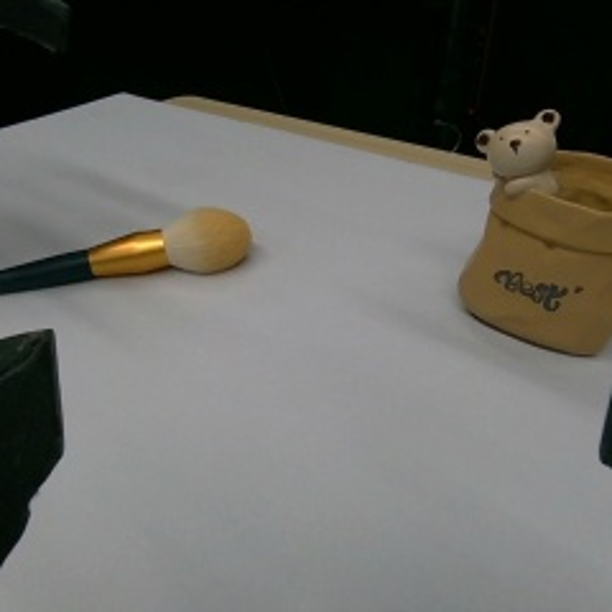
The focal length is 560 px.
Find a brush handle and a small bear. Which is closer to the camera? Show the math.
Brush handle: at (54, 271), depth ≈ 32.6 cm
Small bear: at (516, 146), depth ≈ 23.6 cm
Depths: 23.6 < 32.6
Closer: small bear
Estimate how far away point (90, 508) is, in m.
0.207
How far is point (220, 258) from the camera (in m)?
0.329
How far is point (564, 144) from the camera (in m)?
1.403
